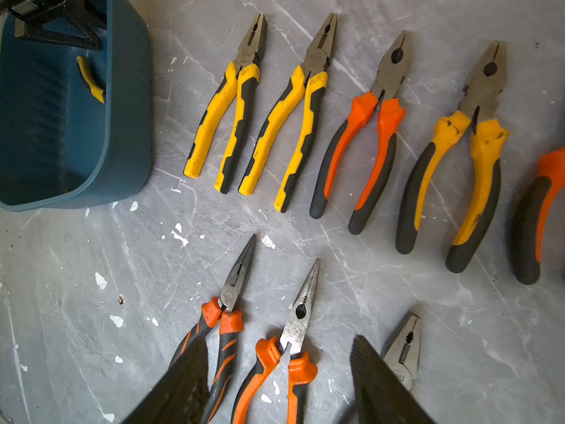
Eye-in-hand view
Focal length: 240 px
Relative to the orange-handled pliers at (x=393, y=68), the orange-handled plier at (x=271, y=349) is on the left in the image.
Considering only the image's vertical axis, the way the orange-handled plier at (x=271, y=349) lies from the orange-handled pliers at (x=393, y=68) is down.
